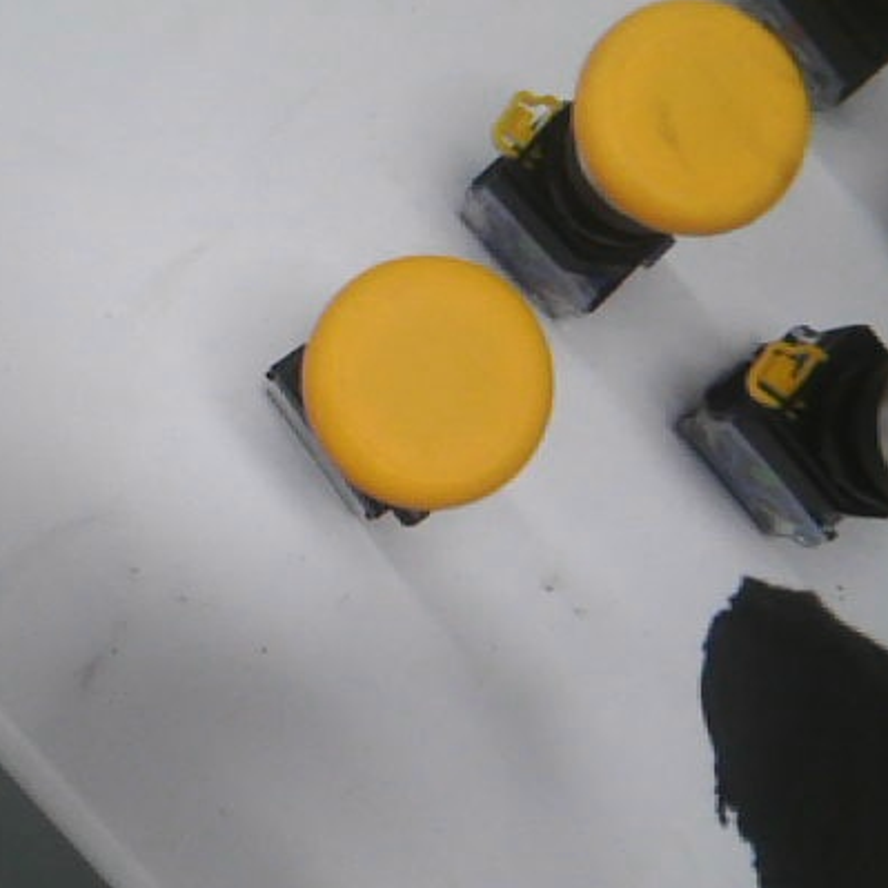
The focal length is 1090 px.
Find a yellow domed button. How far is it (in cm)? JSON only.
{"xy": [426, 372], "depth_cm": 16.0}
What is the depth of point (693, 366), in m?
0.245
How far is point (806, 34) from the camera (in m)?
0.230
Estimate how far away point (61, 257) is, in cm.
22.8
